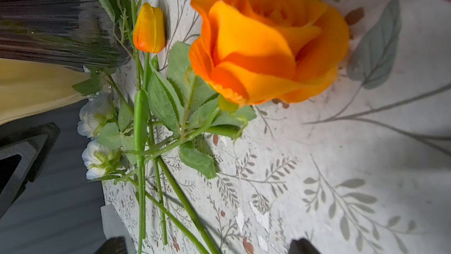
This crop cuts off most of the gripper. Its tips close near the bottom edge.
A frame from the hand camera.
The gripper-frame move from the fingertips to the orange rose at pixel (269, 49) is 21 mm right, 66 mm up and 28 mm forward.
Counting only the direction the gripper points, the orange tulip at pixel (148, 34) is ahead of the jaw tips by 183 mm.
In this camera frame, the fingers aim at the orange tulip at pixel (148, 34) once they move up.
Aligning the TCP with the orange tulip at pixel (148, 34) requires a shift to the left.
